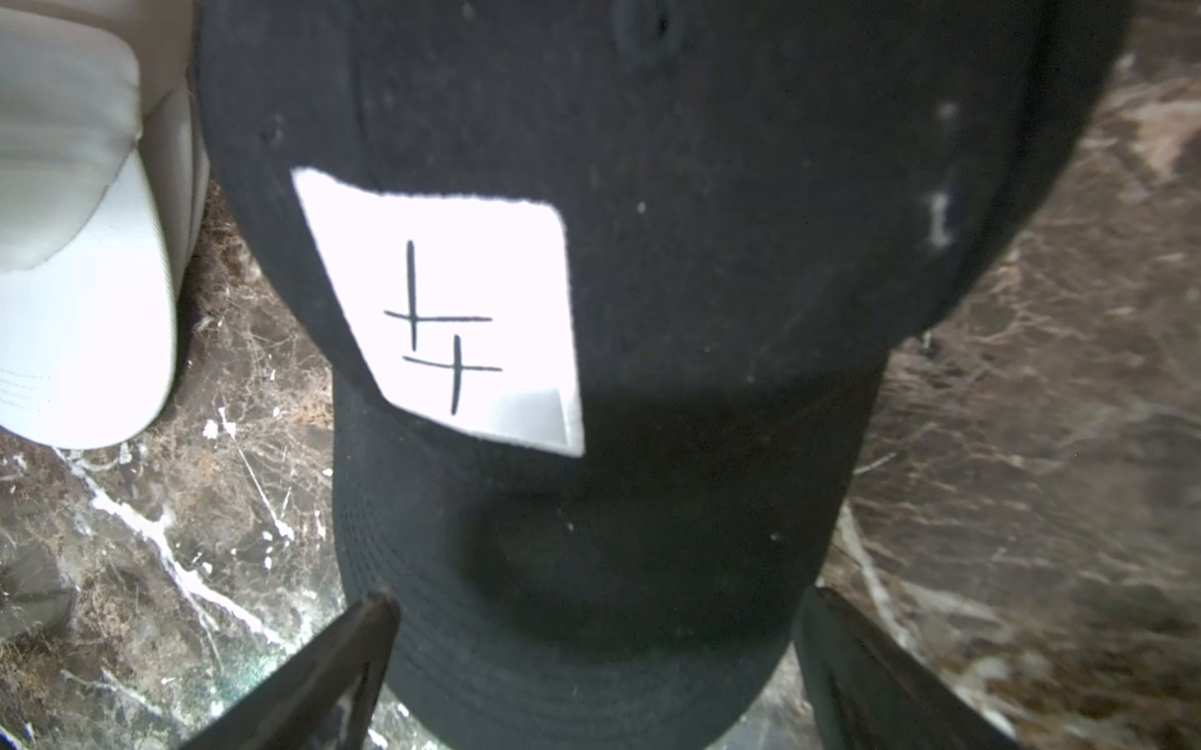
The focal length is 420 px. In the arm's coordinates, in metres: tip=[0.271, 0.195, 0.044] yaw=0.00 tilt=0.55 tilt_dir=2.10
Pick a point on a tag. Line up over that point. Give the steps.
Tag: at (448, 269)
Going straight down, the gripper lands at: (634, 551)
Offset right in the picture ≈ -0.016 m
Offset up in the picture ≈ 0.065 m
Picture right, in the arm's axes = (cos(yaw), sin(yaw)) = (cos(0.00), sin(0.00)) = (1.000, 0.000)
Picture up, in the arm's axes = (-sin(yaw), cos(yaw)) = (0.000, 1.000)
Move = offset right * picture right + offset up * picture up = -0.016 * (1.000, 0.000) + 0.065 * (0.000, 1.000) = (-0.016, 0.065) m
New position = tip + move = (0.271, 0.195) + (-0.016, 0.065) = (0.255, 0.260) m
Distance to move = sqrt((-0.016)^2 + 0.065^2) = 0.067 m
Lined up to begin with (within 0.02 m)? 0.067 >= 0.02, so no
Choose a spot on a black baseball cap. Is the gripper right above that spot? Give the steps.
Black baseball cap: at (607, 230)
Going straight down, the gripper lands at: (634, 551)
Offset right in the picture ≈ 0.011 m, after correcting for the viewing angle (in raw pixels, the point is left of the landing spot)
Offset up in the picture ≈ 0.068 m
Picture right, in the arm's axes = (cos(yaw), sin(yaw)) = (cos(0.00), sin(0.00)) = (1.000, 0.000)
Picture up, in the arm's axes = (-sin(yaw), cos(yaw)) = (0.000, 1.000)
Move = offset right * picture right + offset up * picture up = 0.011 * (1.000, 0.000) + 0.068 * (0.000, 1.000) = (0.011, 0.068) m
New position = tip + move = (0.271, 0.195) + (0.011, 0.068) = (0.282, 0.263) m
Distance to move = sqrt(0.011^2 + 0.068^2) = 0.069 m
Lined up (within 0.02 m)? 0.069 >= 0.02, so no
